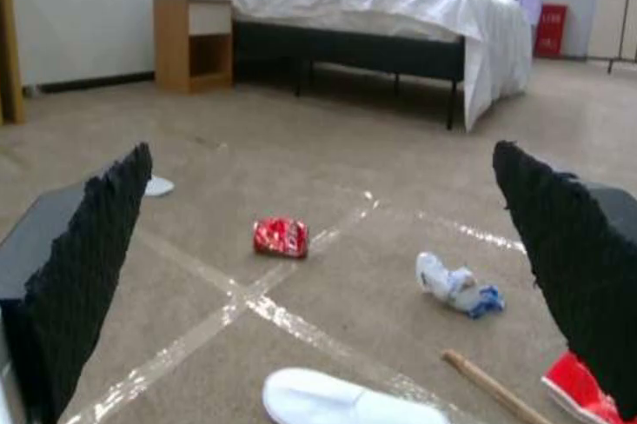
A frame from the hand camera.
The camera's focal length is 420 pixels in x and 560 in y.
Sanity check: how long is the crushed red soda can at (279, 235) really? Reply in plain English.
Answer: 5.2 in end to end.
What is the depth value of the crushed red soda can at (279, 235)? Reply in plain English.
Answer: I'd say 40.3 in.
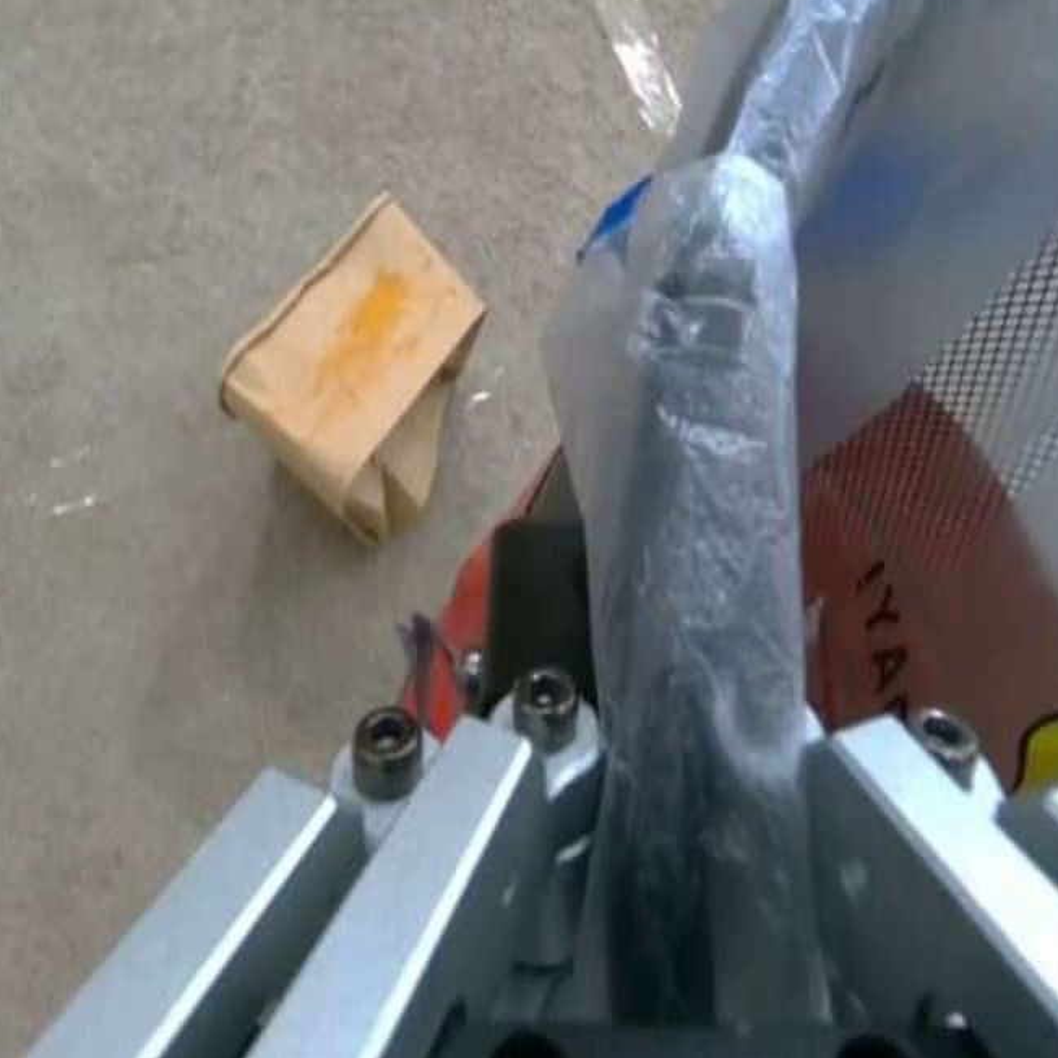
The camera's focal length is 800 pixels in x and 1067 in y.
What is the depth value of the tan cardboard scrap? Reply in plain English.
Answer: I'd say 15.8 in.
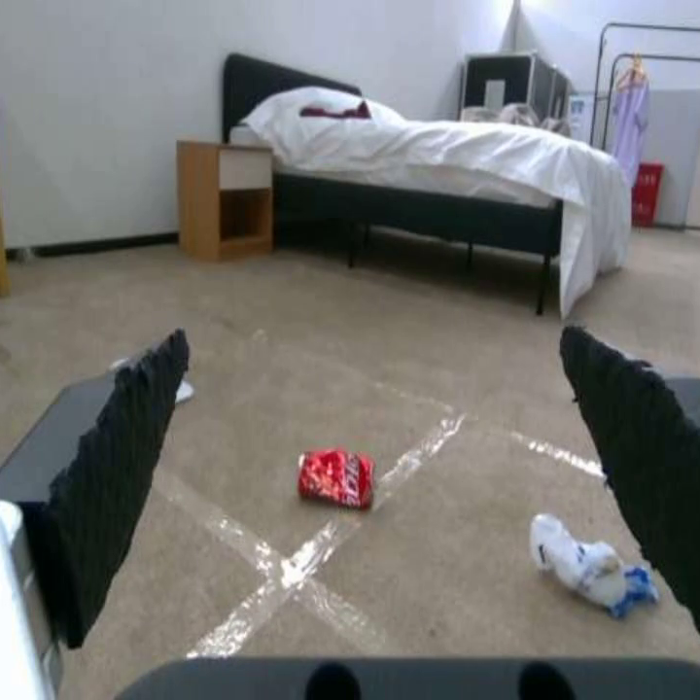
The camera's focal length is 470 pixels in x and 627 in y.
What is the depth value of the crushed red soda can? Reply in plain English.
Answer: I'd say 32.5 in.
